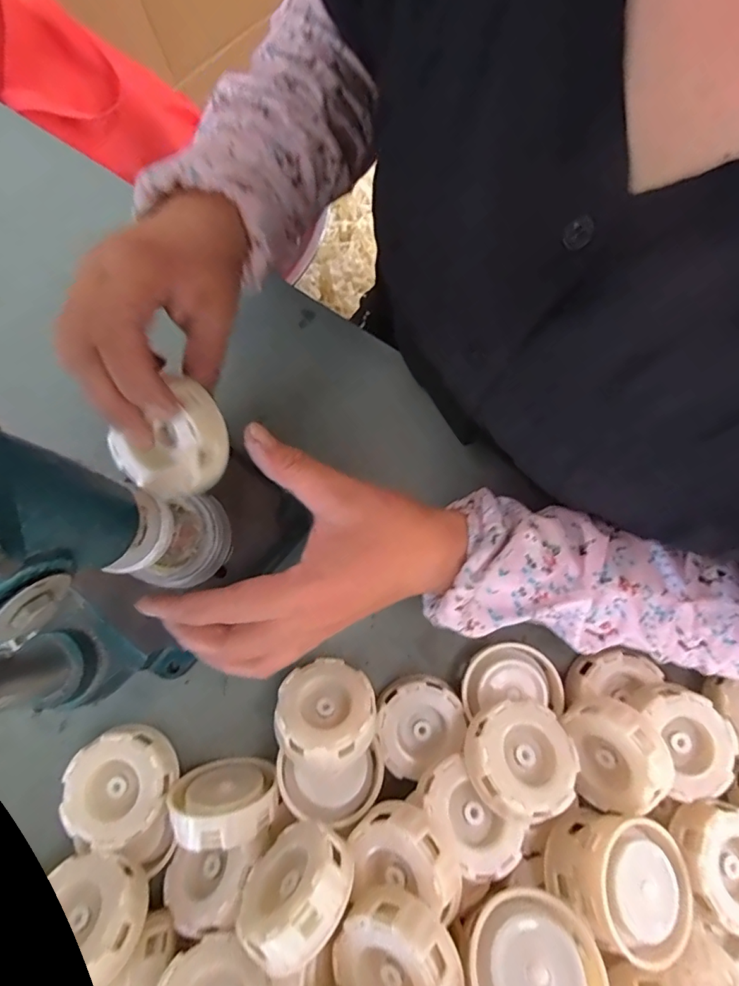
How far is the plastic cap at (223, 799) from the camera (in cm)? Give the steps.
Edges: (166, 803), (279, 803)
Physical size ≈ 6.7 cm
Size in the image = 279 − 166 = 113 px
Focal length ≈ 490 px
Depth = focal length × physical size ÷ size in the image = 490 × 6.7 ÷ 113 = 29.1 cm
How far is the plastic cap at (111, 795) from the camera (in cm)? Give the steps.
Edges: (119, 727), (118, 850)
Physical size ≈ 7.5 cm
Size in the image = √((119 − 118)² + (850 − 727)²) = 123 px
Depth = focal length × physical size ÷ size in the image = 490 × 7.5 ÷ 123 = 29.9 cm
